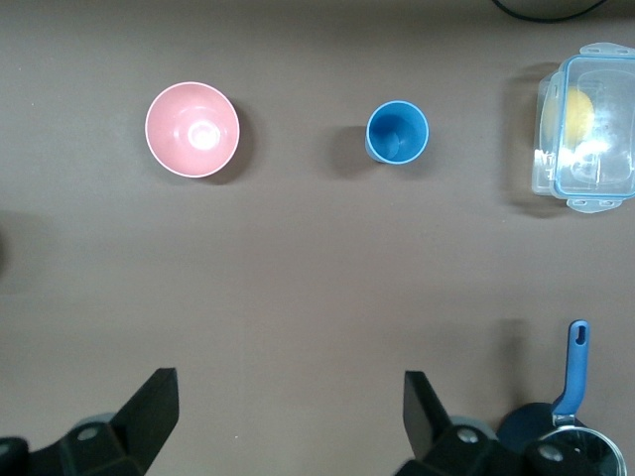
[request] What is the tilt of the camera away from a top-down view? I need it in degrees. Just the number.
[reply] 5
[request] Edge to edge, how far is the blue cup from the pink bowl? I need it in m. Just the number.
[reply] 0.18
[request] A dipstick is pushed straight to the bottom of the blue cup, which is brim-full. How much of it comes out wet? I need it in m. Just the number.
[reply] 0.10
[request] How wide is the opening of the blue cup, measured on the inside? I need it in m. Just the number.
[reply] 0.08
